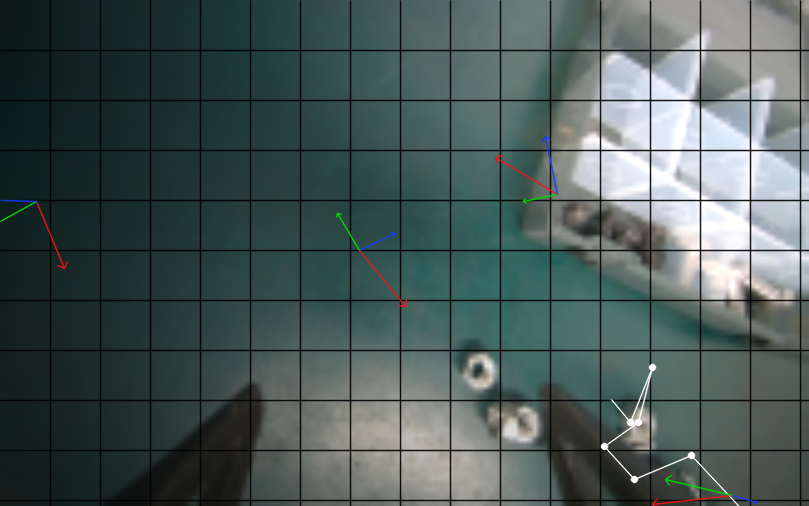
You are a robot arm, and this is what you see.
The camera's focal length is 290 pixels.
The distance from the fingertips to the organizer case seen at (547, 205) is 0.177 meters.
